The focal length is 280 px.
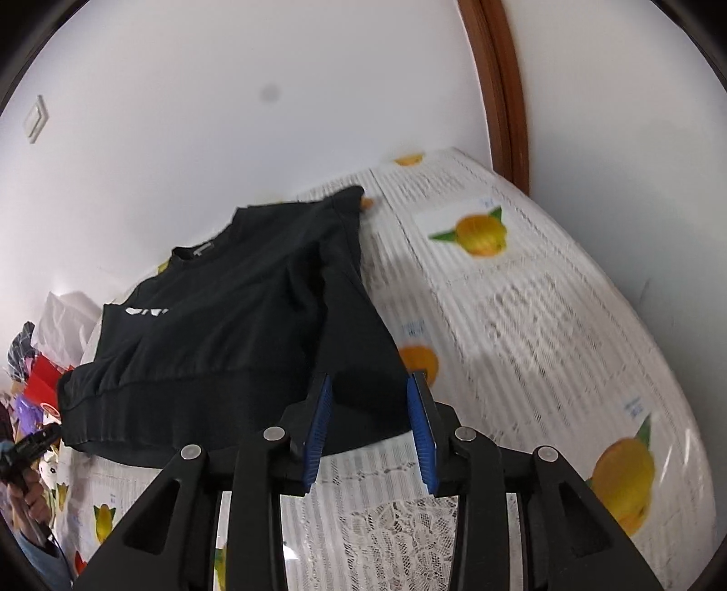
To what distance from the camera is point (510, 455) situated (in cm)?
6.5

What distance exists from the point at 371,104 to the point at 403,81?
6.4cm

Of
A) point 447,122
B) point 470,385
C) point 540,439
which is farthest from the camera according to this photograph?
point 447,122

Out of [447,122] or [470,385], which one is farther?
[447,122]

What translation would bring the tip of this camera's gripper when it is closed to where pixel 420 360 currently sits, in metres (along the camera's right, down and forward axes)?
(0.032, -0.004, 0.048)

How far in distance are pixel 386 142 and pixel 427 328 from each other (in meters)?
0.347

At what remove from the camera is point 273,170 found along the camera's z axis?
0.394 m

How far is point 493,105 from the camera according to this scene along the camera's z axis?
33.8 cm

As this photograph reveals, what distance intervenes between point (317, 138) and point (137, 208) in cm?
36.3

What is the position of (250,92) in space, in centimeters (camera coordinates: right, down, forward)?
(-17.4, -32.1, 29.3)

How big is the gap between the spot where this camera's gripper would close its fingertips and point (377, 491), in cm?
6.2

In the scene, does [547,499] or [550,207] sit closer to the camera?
[547,499]

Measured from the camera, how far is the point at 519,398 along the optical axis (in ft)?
0.466

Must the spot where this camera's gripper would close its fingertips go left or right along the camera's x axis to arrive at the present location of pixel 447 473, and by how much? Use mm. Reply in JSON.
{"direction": "right", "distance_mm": 19}

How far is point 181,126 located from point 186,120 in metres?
0.013

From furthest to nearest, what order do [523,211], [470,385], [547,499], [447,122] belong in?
1. [447,122]
2. [523,211]
3. [470,385]
4. [547,499]

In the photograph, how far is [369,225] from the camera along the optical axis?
29.0 centimetres

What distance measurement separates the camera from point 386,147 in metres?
0.397

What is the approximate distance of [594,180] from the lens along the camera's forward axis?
9.96 inches

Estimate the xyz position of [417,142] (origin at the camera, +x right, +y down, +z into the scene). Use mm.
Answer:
(79, -276, 396)

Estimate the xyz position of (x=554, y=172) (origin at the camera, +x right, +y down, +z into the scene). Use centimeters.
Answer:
(29.2, -21.7, 33.0)

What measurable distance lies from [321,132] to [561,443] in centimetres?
46.3

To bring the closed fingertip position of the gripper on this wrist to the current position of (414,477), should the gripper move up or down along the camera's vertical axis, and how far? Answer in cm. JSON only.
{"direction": "down", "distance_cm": 5.3}

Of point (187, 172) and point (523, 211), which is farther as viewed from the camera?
point (187, 172)

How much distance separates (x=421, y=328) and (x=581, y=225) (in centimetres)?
34.1

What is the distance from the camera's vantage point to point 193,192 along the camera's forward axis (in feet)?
1.257

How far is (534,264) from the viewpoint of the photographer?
0.665ft
